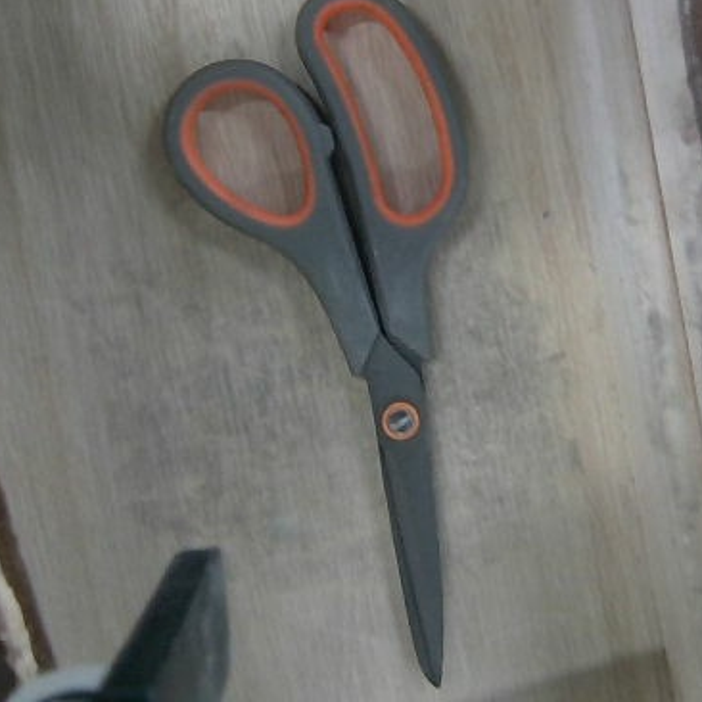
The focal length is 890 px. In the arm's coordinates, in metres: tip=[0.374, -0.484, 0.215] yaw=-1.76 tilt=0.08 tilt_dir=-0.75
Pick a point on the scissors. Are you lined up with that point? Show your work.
Scissors: at (363, 250)
Going straight down, the gripper lands at: (454, 431)
Error right in the image ≈ -0.024 m
Error up in the image ≈ 0.053 m
Image right, in the arm's axes = (cos(yaw), sin(yaw)) = (cos(-1.76), sin(-1.76)) = (-0.188, -0.982)
Image up, in the arm's axes = (-sin(yaw), cos(yaw)) = (0.982, -0.188)
Move = error right × image right + error up × image up = -0.024 × (-0.188, -0.982) + 0.053 × (0.982, -0.188) = (0.057, 0.014) m
New position = tip + move = (0.374, -0.484) + (0.057, 0.014) = (0.431, -0.470) m
Length of the move = √(0.057² + 0.014²) = 0.059 m
Lined up (within 0.02 m)? 0.059 ≥ 0.02, so no
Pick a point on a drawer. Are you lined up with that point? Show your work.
Drawer: at (144, 396)
Going straight down, the gripper lands at: (454, 431)
Error right in the image ≈ -0.087 m
Error up in the image ≈ 0.014 m
Image right, in the arm's axes = (cos(yaw), sin(yaw)) = (cos(-1.76), sin(-1.76)) = (-0.188, -0.982)
Image up, in the arm's axes = (-sin(yaw), cos(yaw)) = (0.982, -0.188)
Move = error right × image right + error up × image up = -0.087 × (-0.188, -0.982) + 0.014 × (0.982, -0.188) = (0.030, 0.083) m
New position = tip + move = (0.374, -0.484) + (0.030, 0.083) = (0.404, -0.401) m
Length of the move = √(0.030² + 0.083²) = 0.088 m
Lined up (within 0.02 m)? 0.088 ≥ 0.02, so no
